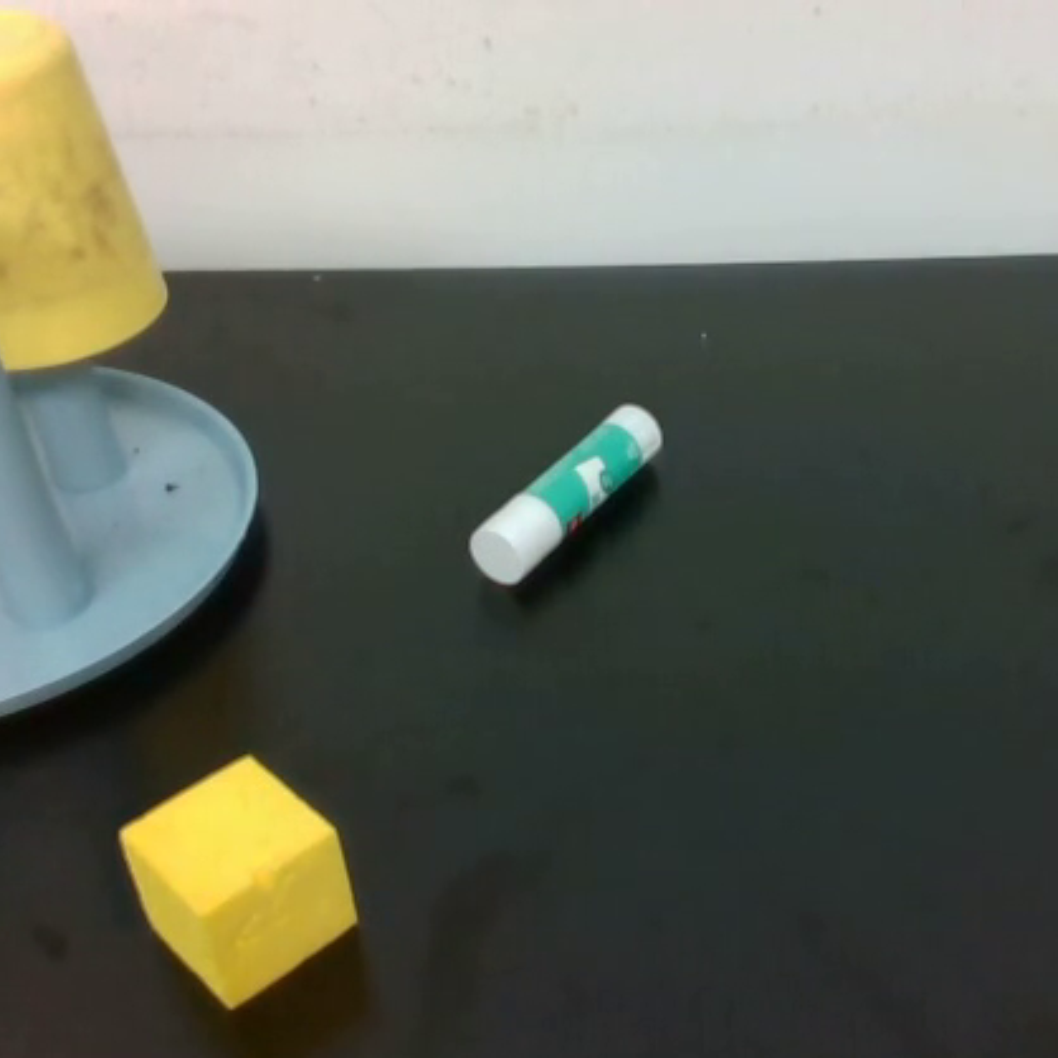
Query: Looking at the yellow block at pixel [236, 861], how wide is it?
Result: 0.047 meters
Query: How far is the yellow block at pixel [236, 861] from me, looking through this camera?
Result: 0.331 meters
